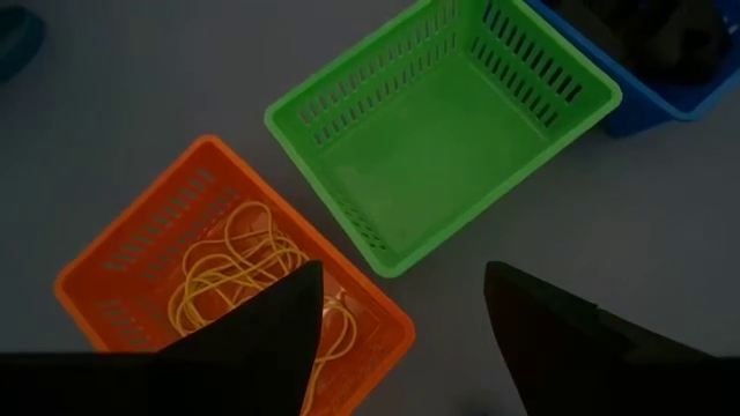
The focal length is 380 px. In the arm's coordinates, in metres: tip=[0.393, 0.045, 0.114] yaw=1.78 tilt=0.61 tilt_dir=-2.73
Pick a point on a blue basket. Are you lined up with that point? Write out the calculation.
Blue basket: at (659, 103)
Where the gripper would land if it went straight down: (420, 289)
Error right in the image ≈ 0.120 m
Error up in the image ≈ 0.087 m
Image right, in the arm's axes = (cos(yaw), sin(yaw)) = (cos(1.78), sin(1.78)) = (-0.208, 0.978)
Image up, in the arm's axes = (-sin(yaw), cos(yaw)) = (-0.978, -0.208)
Move = error right × image right + error up × image up = 0.120 × (-0.208, 0.978) + 0.087 × (-0.978, -0.208) = (-0.110, 0.099) m
Target = tip + move = (0.393, 0.045) + (-0.110, 0.099) = (0.283, 0.144) m
Length of the move = √((-0.110)² + 0.099²) = 0.148 m
Lined up (within 0.02 m)? 0.148 ≥ 0.02, so no
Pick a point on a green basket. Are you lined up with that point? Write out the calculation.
Green basket: at (460, 96)
Where the gripper would land if it went straight down: (420, 289)
Error right in the image ≈ 0.031 m
Error up in the image ≈ 0.127 m
Image right, in the arm's axes = (cos(yaw), sin(yaw)) = (cos(1.78), sin(1.78)) = (-0.208, 0.978)
Image up, in the arm's axes = (-sin(yaw), cos(yaw)) = (-0.978, -0.208)
Move = error right × image right + error up × image up = 0.031 × (-0.208, 0.978) + 0.127 × (-0.978, -0.208) = (-0.131, 0.004) m
Target = tip + move = (0.393, 0.045) + (-0.131, 0.004) = (0.262, 0.049) m
Length of the move = √((-0.131)² + 0.004²) = 0.131 m
Lined up (within 0.02 m)? 0.131 ≥ 0.02, so no
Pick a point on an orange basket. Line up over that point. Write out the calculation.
Orange basket: at (113, 287)
Where the gripper would land if it went straight down: (420, 289)
Error right in the image ≈ -0.174 m
Error up in the image ≈ 0.000 m
Image right, in the arm's axes = (cos(yaw), sin(yaw)) = (cos(1.78), sin(1.78)) = (-0.208, 0.978)
Image up, in the arm's axes = (-sin(yaw), cos(yaw)) = (-0.978, -0.208)
Move = error right × image right + error up × image up = -0.174 × (-0.208, 0.978) + 0.000 × (-0.978, -0.208) = (0.036, -0.170) m
Target = tip + move = (0.393, 0.045) + (0.036, -0.170) = (0.429, -0.125) m
Length of the move = √(0.036² + (-0.170)²) = 0.174 m
Lined up to begin with (within 0.02 m)? 0.174 ≥ 0.02, so no
